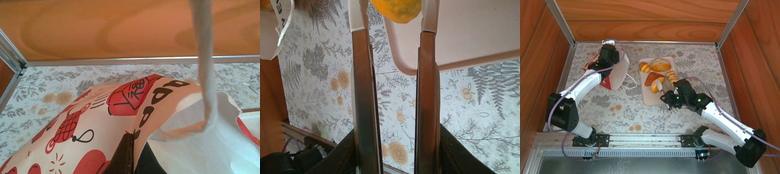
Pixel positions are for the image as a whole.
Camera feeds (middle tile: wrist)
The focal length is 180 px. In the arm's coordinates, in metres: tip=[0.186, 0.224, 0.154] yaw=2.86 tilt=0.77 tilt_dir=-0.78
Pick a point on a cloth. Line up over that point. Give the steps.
Cloth: pixel (484, 113)
Going straight down, the gripper lands at: (477, 87)
Gap right in the image ≈ 0.008 m
Gap up in the image ≈ -0.029 m
Image right, in the arm's axes = (cos(yaw), sin(yaw)) = (cos(2.86), sin(2.86)) = (-0.961, 0.278)
Image up, in the arm's axes = (-sin(yaw), cos(yaw)) = (-0.278, -0.961)
Move = gap right · image right + gap up · image up = 0.008 · (-0.961, 0.278) + (-0.029) · (-0.278, -0.961) = (0.000, 0.030) m
Goal = tip + move = (0.186, 0.224) + (0.000, 0.030) = (0.186, 0.254) m
Distance to move = √(0.000² + 0.030²) = 0.030 m
Lined up before moving (within 0.02 m)? 0.030 ≥ 0.02, so no
